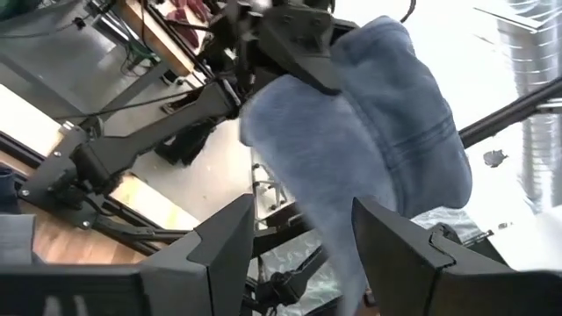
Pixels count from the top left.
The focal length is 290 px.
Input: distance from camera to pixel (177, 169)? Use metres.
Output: 2.445
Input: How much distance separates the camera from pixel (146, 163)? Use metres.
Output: 2.142
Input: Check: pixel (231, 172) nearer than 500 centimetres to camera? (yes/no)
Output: yes
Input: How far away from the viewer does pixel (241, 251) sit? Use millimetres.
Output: 81
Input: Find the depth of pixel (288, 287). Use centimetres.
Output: 82.3
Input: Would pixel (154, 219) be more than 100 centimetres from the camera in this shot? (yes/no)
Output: no
